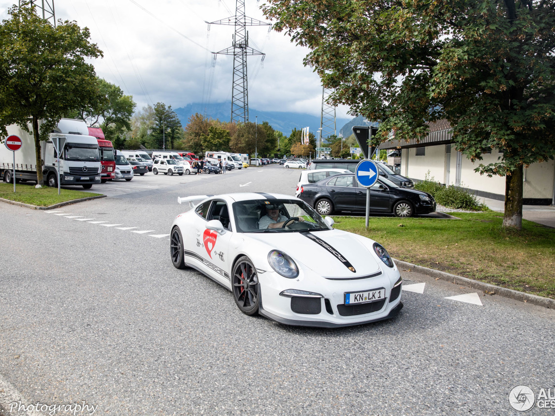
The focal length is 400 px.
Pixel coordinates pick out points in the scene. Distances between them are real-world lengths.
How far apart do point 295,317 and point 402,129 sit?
499 cm

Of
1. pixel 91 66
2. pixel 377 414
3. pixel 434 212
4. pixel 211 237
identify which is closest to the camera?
pixel 377 414

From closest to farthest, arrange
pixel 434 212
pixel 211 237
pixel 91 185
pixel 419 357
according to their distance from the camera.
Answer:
pixel 419 357 → pixel 211 237 → pixel 434 212 → pixel 91 185

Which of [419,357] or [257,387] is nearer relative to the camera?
[257,387]

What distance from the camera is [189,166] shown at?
138 feet

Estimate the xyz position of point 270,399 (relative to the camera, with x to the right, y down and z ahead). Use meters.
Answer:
(-0.05, 1.38, 2.90)

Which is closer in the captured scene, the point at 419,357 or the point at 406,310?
the point at 419,357

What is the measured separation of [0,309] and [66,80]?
16334mm

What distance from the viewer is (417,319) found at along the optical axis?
4608 millimetres

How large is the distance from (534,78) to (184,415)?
7.38m

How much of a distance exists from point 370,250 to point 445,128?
1958 cm

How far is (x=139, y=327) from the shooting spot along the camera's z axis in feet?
13.5

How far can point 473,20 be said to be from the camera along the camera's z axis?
21.4ft

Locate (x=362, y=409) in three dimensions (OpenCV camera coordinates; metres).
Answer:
(0.59, 1.41, 2.83)

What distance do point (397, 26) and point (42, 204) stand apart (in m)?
13.6

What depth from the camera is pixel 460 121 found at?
24.0ft

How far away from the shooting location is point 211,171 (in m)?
46.3

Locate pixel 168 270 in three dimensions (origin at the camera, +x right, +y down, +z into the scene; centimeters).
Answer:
(-176, 101, 646)

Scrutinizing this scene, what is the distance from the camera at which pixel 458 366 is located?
138 inches

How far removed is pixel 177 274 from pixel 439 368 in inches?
160

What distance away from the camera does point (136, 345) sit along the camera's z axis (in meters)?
3.69

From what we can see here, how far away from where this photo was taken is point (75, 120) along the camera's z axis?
2199 centimetres
